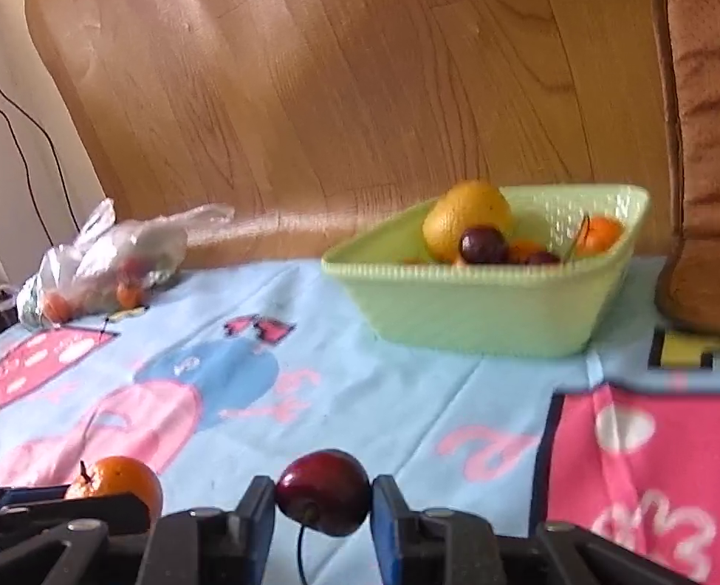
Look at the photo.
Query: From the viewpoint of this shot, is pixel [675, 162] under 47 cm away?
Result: Yes.
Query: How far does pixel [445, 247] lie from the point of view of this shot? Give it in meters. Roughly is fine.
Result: Roughly 0.36 m.
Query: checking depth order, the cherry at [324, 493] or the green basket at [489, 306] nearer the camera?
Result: The cherry.
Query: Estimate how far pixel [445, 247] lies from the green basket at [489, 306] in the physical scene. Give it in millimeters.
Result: Roughly 112 mm.
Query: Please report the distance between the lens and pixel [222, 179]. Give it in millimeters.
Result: Roughly 624 mm.
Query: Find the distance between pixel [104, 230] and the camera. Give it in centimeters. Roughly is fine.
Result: Roughly 60 cm.
